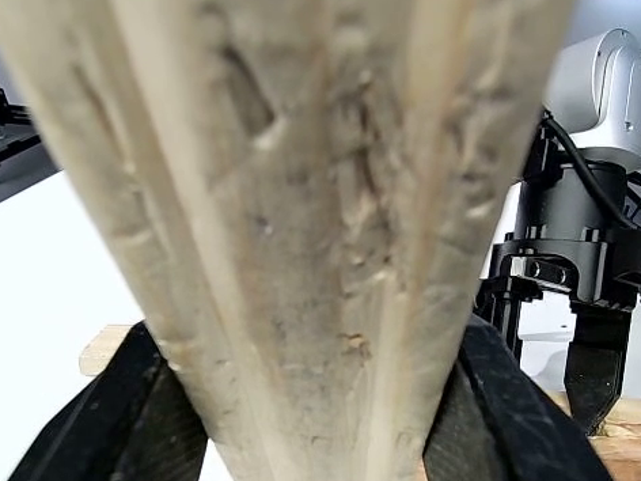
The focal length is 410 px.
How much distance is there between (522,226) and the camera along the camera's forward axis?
9.10 inches

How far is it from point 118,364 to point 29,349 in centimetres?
27.7

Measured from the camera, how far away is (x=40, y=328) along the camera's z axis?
11.62 inches

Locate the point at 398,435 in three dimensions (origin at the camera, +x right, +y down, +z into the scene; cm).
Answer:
(1.3, 3.4, 6.8)

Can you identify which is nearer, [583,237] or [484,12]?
[484,12]

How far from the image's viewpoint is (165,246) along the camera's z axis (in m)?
0.050

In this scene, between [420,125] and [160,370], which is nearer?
[420,125]

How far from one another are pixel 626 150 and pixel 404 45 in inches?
9.32

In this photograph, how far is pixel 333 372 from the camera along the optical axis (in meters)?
0.059

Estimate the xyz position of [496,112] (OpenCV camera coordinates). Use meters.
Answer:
(0.018, -0.013, 0.042)

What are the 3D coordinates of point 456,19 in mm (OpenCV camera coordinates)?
(12, -19, 37)

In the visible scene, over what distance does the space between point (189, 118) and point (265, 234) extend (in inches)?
0.57

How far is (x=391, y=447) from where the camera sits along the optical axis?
0.071m

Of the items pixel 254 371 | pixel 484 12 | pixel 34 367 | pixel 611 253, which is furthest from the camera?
pixel 34 367

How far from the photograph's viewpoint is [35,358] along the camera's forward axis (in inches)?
10.75

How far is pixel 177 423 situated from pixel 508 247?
0.689ft

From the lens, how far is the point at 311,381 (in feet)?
0.198

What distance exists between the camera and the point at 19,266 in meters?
0.349

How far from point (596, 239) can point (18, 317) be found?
376 mm

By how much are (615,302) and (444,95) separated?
0.712ft

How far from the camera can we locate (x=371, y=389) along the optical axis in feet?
0.201

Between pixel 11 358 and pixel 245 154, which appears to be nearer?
pixel 245 154

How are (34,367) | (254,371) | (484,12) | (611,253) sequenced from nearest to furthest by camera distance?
(484,12) → (254,371) → (611,253) → (34,367)
